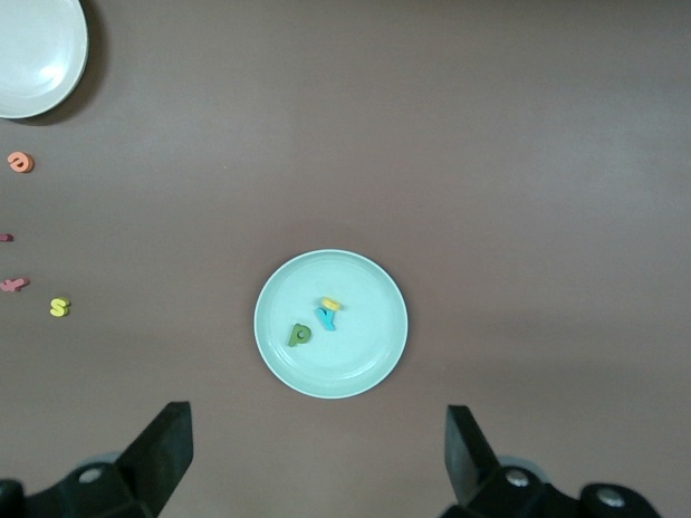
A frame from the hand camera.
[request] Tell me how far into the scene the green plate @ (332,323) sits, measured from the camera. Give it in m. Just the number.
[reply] 0.574
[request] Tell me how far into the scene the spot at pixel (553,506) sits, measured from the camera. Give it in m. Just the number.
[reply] 0.100
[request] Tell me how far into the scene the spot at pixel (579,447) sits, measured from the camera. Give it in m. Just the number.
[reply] 0.591
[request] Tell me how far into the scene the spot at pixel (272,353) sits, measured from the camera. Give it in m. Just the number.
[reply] 0.577
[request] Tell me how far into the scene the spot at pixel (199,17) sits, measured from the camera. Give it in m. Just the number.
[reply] 0.536
